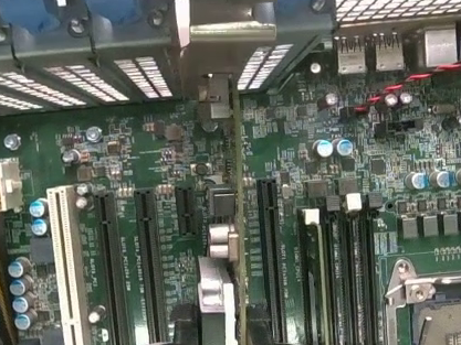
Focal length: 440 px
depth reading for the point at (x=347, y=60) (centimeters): 20.7
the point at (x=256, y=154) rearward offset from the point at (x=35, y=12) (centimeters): 12.4
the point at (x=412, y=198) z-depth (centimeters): 22.6
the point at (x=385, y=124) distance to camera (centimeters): 21.8
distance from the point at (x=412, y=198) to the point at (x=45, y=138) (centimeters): 18.9
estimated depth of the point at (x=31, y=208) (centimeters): 20.9
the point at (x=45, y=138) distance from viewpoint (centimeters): 21.5
